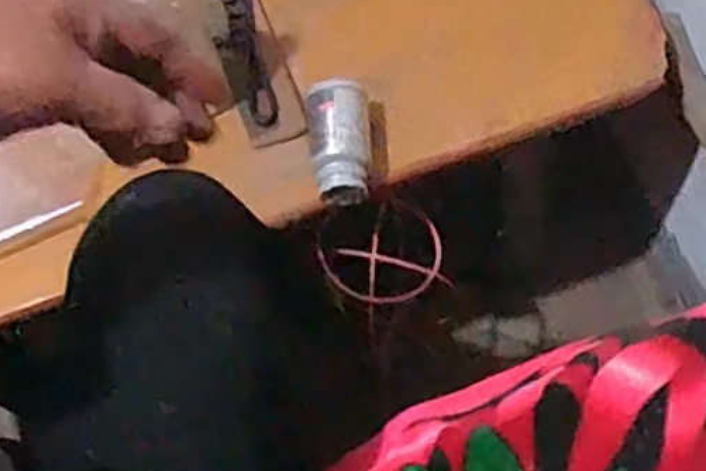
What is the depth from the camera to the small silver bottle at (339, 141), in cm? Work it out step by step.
Edges: (334, 78), (348, 204)
True span across the view ≈ 10.3 cm
Span in pixels = √((348 - 334)² + (204 - 78)²) = 127 px
Focal length ≈ 890 px
Distance = focal length · true span / span in pixels = 890 · 10.3 / 127 = 72.2 cm
